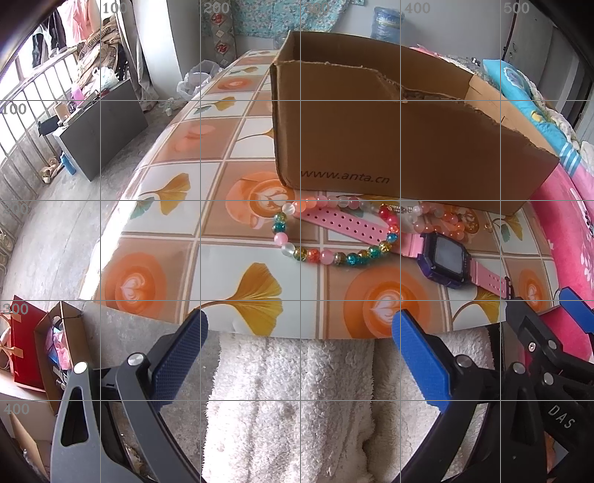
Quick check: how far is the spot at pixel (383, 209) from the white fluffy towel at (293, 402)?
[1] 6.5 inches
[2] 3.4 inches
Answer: 1
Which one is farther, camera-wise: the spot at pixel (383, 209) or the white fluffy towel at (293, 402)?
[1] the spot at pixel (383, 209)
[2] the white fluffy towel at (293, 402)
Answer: 1
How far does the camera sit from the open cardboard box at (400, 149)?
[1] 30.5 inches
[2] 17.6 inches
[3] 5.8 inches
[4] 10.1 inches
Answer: 3
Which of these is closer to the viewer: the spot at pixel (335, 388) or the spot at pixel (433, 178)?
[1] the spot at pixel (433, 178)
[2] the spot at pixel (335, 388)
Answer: 2
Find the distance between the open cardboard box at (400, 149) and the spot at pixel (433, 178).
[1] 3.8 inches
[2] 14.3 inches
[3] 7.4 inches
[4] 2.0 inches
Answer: 4
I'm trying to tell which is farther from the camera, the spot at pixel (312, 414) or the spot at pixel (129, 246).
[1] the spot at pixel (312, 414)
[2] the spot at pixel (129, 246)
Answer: 2
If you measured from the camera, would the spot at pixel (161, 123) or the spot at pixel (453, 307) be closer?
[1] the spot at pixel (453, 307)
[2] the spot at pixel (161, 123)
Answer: 1
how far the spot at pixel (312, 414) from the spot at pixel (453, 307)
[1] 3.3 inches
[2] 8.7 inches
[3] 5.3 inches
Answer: 3
